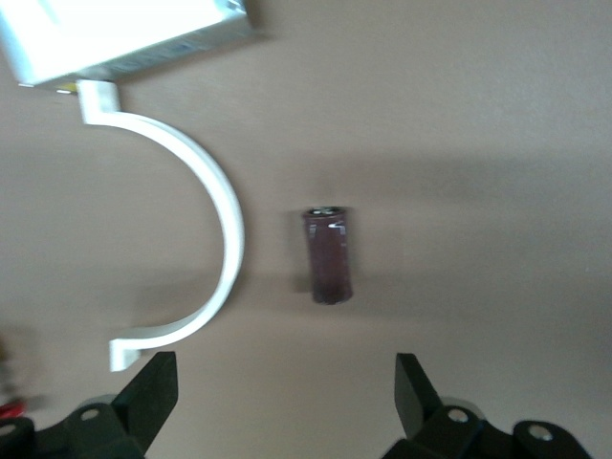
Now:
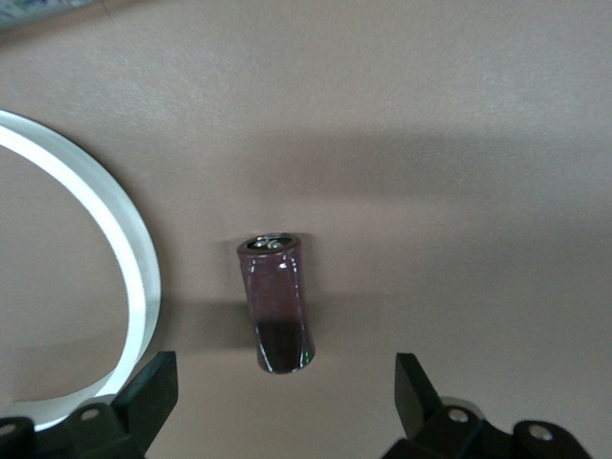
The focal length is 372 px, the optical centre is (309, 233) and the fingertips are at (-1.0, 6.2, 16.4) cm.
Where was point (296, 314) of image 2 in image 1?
[341, 263]
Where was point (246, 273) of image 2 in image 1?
[308, 230]
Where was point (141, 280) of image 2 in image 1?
[236, 233]
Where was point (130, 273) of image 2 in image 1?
[229, 228]
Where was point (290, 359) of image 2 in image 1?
[336, 294]
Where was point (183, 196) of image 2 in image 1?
[264, 179]
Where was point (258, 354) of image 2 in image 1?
[313, 292]
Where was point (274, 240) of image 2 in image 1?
[328, 209]
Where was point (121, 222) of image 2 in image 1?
[225, 193]
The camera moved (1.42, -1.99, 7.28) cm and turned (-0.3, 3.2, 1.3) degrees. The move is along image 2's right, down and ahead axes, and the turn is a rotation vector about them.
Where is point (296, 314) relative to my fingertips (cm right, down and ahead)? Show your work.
Same point in image 1: (341, 263)
Lens distortion: small
With the camera's turn undone = (341, 263) rotated by (0.3, -3.2, -1.3) degrees = (321, 260)
Shift in y = 260 - 314 = -54 px
Pixels from centre = 260 - 233 = 27 px
Depth = (focal length · move down - pixels from centre · move ahead) / shift = (372 · (-1.99) - 27 · 7.28) / (-54) = (-740.28 - 196.56) / (-54) = -936.84 / (-54) = 17.3 cm
Right of the camera = (x - centre x) · depth / focal length = (296 - 309) · 17.3 / 372 = -0.6 cm
Down from the camera = (y - centre y) · depth / focal length = (314 - 233) · 17.3 / 372 = 3.8 cm
From the fingertips = (right, down, depth) - fingertips = (-0.6, 3.8, 17.3) - (-1.0, 6.2, 16.4) = (0.4, -2.4, 0.9) cm
Between the fingers? no
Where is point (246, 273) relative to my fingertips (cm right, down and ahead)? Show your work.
Same point in image 1: (308, 230)
Lens distortion: small
With the camera's turn undone = (308, 230) rotated by (0.3, -3.2, -1.3) degrees = (287, 228)
Shift in y = 228 - 273 = -45 px
Pixels from centre = 228 - 233 = -5 px
Depth = (focal length · move down - pixels from centre · move ahead) / shift = (372 · (-1.99) - (-5) · 7.28) / (-45) = (-740.28 - (-36.4)) / (-45) = -703.88 / (-45) = 15.6 cm
Right of the camera = (x - centre x) · depth / focal length = (246 - 309) · 15.6 / 372 = -2.6 cm
Down from the camera = (y - centre y) · depth / focal length = (273 - 233) · 15.6 / 372 = 1.7 cm
From the fingertips = (right, down, depth) - fingertips = (-2.6, 1.7, 15.6) - (-1.0, 6.2, 16.4) = (-1.6, -4.5, -0.8) cm
Between the fingers? no
